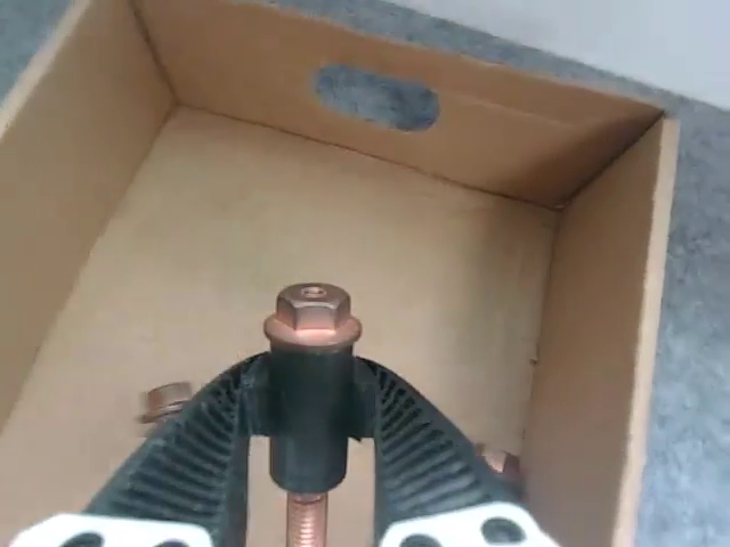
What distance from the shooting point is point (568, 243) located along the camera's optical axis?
21.4 cm

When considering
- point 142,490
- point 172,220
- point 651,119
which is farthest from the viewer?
point 172,220

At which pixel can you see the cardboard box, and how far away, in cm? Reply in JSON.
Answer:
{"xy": [479, 286], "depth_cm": 21.7}

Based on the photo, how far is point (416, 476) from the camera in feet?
0.28

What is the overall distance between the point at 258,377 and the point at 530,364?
0.433 ft

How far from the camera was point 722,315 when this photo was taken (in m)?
0.20

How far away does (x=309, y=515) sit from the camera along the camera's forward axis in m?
0.12

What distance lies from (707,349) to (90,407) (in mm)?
235

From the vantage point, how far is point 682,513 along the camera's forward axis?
0.18 m

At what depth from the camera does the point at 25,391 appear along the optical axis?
196 millimetres

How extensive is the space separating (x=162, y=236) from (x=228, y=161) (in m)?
0.04

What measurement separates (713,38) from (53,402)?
306 mm

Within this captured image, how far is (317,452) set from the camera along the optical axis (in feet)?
0.37

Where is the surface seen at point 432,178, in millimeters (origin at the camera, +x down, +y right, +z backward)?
(-40, 34, -235)

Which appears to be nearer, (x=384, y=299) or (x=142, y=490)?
(x=142, y=490)

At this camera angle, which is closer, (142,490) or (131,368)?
(142,490)

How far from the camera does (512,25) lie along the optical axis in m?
0.26

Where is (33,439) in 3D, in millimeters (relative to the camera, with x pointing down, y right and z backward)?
(64, -119, -190)
